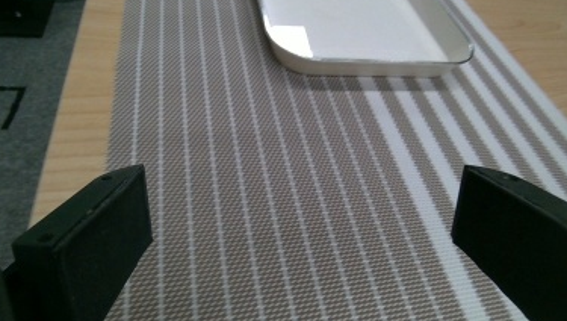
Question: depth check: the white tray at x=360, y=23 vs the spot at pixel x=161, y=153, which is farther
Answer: Checking the white tray at x=360, y=23 against the spot at pixel x=161, y=153, the farther from the camera turns out to be the white tray at x=360, y=23.

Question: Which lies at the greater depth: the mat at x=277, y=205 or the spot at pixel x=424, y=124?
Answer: From the camera's viewpoint, the farther of the mat at x=277, y=205 and the spot at pixel x=424, y=124 is the spot at pixel x=424, y=124.

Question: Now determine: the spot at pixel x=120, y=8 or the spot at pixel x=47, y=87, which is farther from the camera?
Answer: As for the spot at pixel x=120, y=8 and the spot at pixel x=47, y=87, the farther away is the spot at pixel x=47, y=87.

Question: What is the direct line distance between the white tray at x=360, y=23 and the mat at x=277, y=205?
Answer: In the real scene, the white tray at x=360, y=23 and the mat at x=277, y=205 are separated by 17.5 centimeters, point to point.

